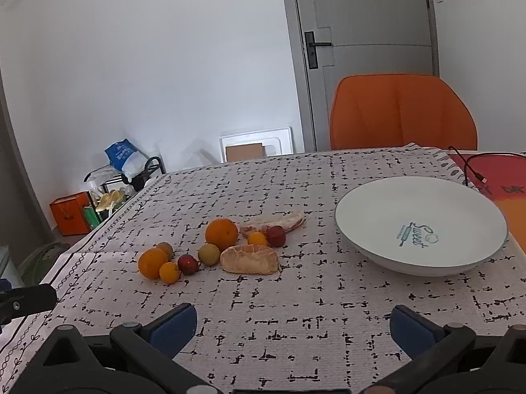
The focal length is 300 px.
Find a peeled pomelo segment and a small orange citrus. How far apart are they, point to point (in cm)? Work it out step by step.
Peeled pomelo segment: at (288, 221), depth ≈ 38.6 cm
Small orange citrus: at (221, 232), depth ≈ 36.6 cm
Gap in the image plane ≈ 8.4 cm
Depth gap = 38.6 - 36.6 = 2.0 cm
Distance = sqrt(gap in the image plane^2 + depth gap^2) = sqrt(8.4^2 + 2.0^2) = 8.6 cm
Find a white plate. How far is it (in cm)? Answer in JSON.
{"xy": [412, 225], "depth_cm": 35.8}
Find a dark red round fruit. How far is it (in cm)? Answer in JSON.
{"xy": [187, 263], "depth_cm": 33.6}
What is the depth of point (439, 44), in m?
1.358
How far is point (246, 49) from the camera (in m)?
1.531
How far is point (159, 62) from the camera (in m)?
1.580
